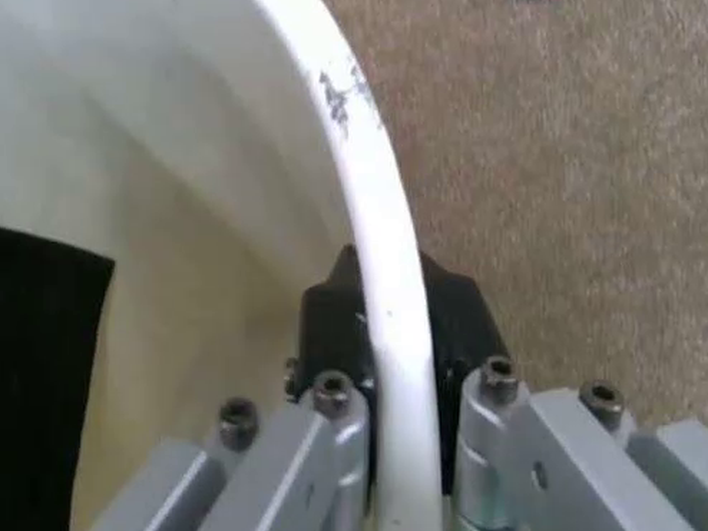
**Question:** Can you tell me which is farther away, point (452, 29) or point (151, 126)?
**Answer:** point (452, 29)

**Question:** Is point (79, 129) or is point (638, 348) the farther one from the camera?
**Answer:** point (638, 348)

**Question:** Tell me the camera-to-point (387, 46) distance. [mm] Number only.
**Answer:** 399

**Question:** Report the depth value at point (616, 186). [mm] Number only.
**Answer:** 344

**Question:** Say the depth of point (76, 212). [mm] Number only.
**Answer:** 192

